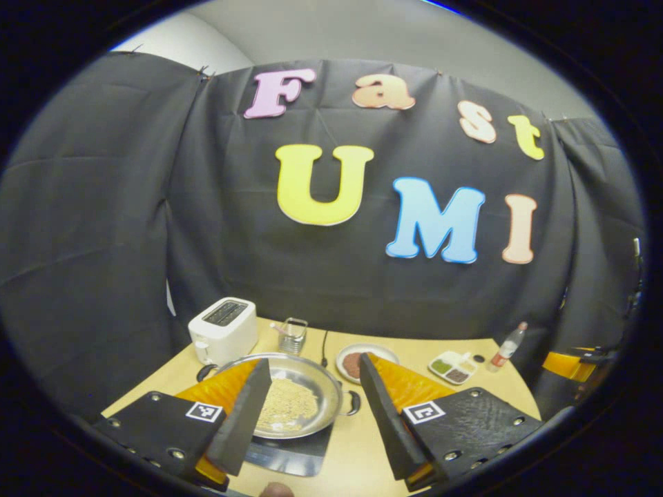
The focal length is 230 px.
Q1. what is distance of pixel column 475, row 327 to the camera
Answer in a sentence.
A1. Pixel column 475, row 327 appears at a camera distance of 80.5 cm.

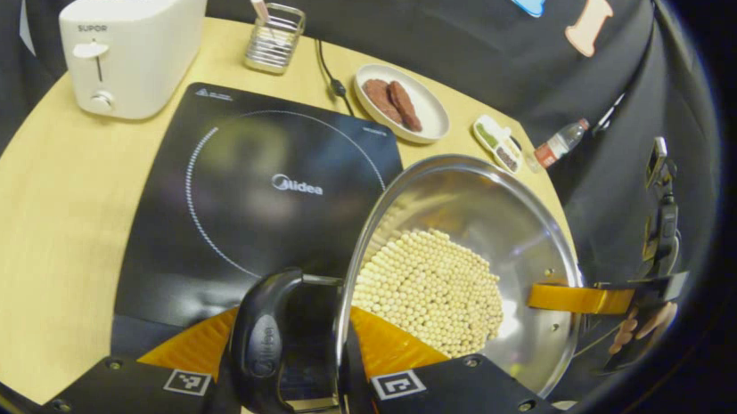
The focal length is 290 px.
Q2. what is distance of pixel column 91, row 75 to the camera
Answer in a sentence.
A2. Pixel column 91, row 75 appears at a camera distance of 15.8 cm.

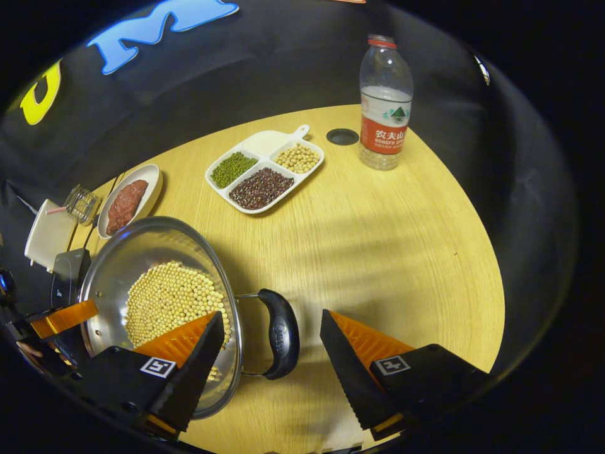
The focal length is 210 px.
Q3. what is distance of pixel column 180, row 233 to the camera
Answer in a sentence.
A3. Pixel column 180, row 233 appears at a camera distance of 18.3 cm.

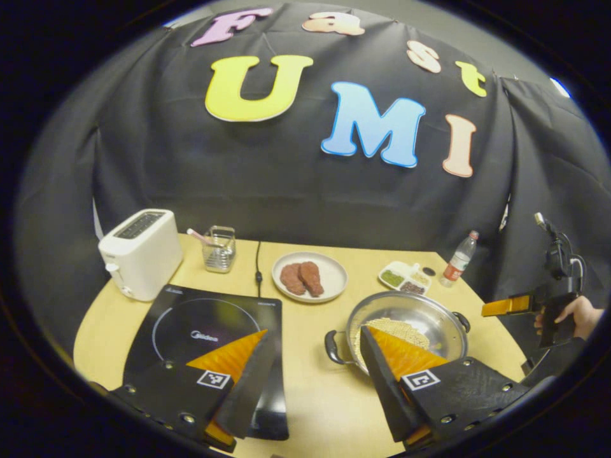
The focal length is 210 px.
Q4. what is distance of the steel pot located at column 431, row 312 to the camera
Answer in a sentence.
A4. The steel pot located at column 431, row 312 appears at a camera distance of 39.1 cm.

